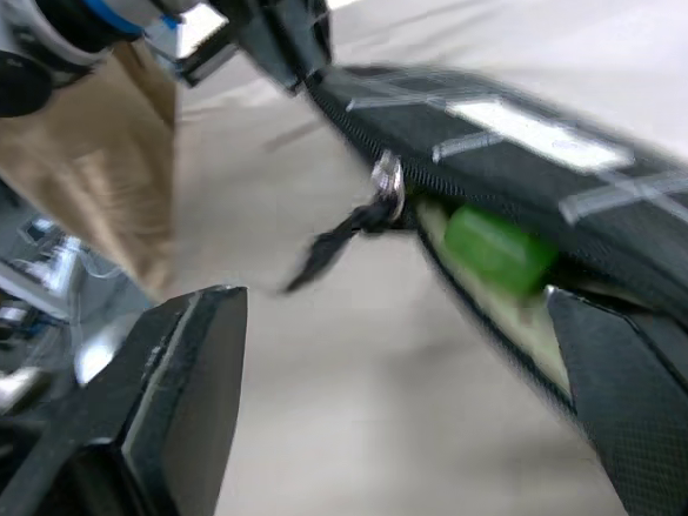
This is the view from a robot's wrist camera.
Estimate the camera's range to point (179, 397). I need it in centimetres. 6.2 cm.
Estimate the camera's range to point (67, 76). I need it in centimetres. 29.9 cm.
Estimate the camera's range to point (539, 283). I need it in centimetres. 10.2 cm.
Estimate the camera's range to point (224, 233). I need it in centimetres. 25.4 cm.
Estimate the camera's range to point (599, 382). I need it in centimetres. 7.9 cm.
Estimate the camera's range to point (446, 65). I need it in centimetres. 27.0 cm.
